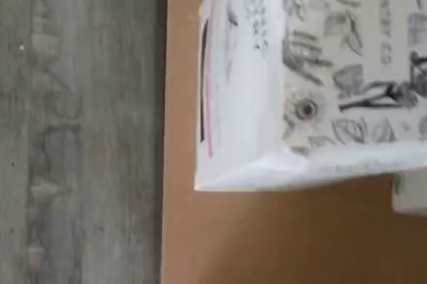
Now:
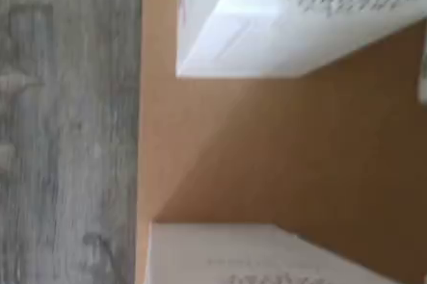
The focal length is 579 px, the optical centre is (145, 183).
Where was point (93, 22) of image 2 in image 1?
[114, 141]
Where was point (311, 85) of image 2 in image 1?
[306, 199]
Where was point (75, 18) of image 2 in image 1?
[100, 137]
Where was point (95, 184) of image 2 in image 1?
[116, 281]
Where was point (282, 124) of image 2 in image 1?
[284, 232]
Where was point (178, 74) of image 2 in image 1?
[196, 189]
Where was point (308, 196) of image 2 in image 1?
out of view
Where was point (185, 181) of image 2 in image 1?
[203, 280]
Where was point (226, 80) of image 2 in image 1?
[236, 195]
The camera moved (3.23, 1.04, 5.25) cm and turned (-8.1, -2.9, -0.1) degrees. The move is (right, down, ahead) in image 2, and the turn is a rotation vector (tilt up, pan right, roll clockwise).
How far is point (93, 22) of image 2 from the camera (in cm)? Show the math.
Same point in image 1: (114, 141)
Lens distortion: small
Corrected for the turn = (114, 141) rotated by (8.1, 2.9, 0.1) degrees = (143, 57)
Parallax in x = 143 - 93 = 50 px
Pixels from centre = 143 - 145 = -2 px
Depth = (focal length * move right - pixels from centre * move ahead) / parallax = (579 * 3.23 - (-2) * 5.25) / 50 = (1870.17 - (-10.5)) / 50 = 1880.67 / 50 = 37.6 cm
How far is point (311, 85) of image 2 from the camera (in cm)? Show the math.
Same point in image 1: (306, 199)
Lens distortion: small
Corrected for the turn = (306, 199) rotated by (8.1, 2.9, 0.1) degrees = (339, 117)
Parallax in y = 117 - 85 = 32 px
Pixels from centre = 117 - 183 = -66 px
Depth = (focal length * move down - pixels from centre * move ahead) / parallax = (579 * 1.04 - (-66) * 5.25) / 32 = (602.16 - (-346.5)) / 32 = 948.66 / 32 = 29.6 cm
